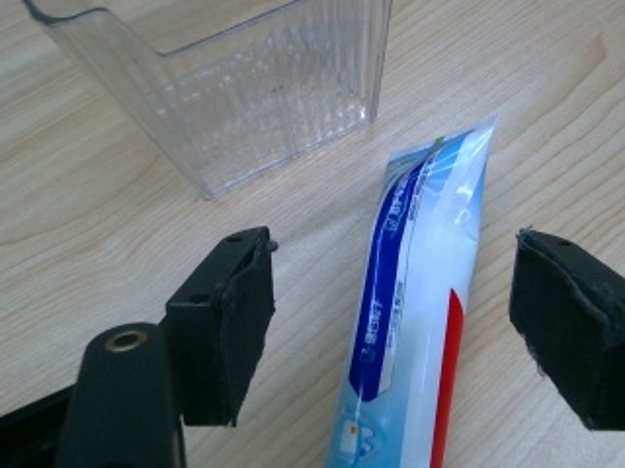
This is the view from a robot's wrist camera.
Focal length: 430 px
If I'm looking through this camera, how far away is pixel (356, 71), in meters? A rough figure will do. 0.17 m.
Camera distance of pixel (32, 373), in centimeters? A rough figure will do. 19 cm.
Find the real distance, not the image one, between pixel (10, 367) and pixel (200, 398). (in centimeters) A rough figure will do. 16 cm.
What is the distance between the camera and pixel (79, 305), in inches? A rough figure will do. 8 in.
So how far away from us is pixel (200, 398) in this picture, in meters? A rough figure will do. 0.07 m.
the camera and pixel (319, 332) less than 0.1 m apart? No.
